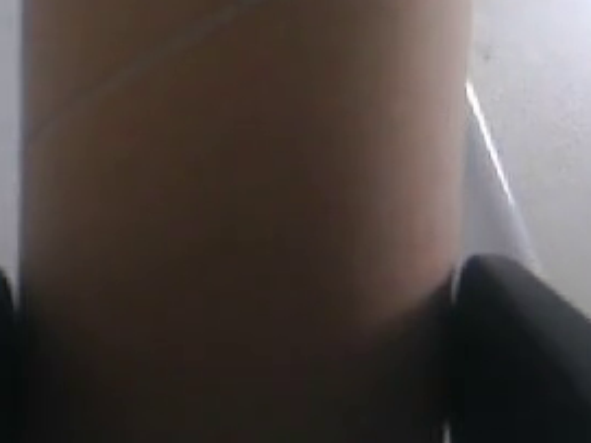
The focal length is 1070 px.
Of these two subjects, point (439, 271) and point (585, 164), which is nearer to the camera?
point (439, 271)

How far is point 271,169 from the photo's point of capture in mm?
97

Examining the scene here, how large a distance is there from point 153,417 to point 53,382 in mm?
12

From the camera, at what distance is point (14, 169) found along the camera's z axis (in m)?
0.180

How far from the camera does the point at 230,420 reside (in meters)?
0.102

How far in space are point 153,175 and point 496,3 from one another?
18.0cm

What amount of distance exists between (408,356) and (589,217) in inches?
6.96

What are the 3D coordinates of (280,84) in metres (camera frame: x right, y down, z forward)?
(-0.001, -0.012, 0.095)

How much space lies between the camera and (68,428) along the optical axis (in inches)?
4.19

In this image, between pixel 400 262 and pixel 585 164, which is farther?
pixel 585 164

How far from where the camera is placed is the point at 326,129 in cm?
9.7

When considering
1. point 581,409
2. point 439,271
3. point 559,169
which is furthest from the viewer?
point 559,169

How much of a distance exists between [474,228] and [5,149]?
11.2cm

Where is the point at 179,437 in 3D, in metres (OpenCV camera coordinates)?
(-0.011, 0.020, 0.102)

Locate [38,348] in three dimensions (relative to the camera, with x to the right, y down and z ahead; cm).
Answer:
(-2.6, 1.3, 10.8)

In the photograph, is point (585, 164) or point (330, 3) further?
point (585, 164)

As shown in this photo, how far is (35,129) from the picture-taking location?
0.336 ft

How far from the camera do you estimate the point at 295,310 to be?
0.329ft

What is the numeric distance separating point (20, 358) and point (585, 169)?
0.194 meters

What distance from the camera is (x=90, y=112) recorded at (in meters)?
0.097

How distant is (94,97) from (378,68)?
1.03 inches

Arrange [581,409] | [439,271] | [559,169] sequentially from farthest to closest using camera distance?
1. [559,169]
2. [439,271]
3. [581,409]

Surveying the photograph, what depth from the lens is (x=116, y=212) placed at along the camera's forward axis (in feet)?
0.323
